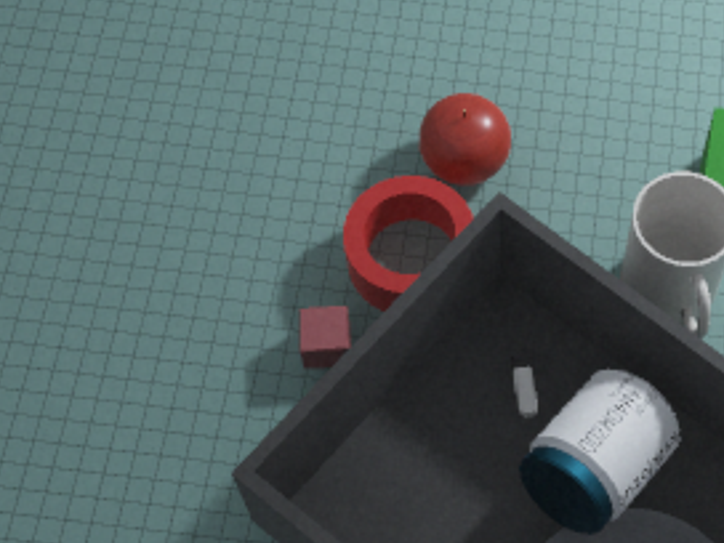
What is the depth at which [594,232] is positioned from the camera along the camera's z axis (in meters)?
1.302

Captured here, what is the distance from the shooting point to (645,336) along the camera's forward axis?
1.164 metres

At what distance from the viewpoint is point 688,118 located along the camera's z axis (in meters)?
1.347

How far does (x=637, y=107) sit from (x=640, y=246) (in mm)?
223

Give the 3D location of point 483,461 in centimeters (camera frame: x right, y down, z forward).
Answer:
(9.7, 15.3, 121.5)

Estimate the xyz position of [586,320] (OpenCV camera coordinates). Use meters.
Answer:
(0.183, 0.040, 1.225)

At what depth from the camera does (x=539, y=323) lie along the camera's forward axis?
126.5cm

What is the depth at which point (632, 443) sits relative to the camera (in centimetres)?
112.0

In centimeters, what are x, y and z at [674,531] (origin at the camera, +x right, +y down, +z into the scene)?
(24.4, 20.3, 116.2)

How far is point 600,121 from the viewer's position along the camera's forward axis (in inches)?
53.18

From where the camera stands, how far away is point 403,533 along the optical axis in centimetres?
119.4

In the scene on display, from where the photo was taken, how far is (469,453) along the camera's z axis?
1.219 metres

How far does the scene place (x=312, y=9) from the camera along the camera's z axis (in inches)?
55.98
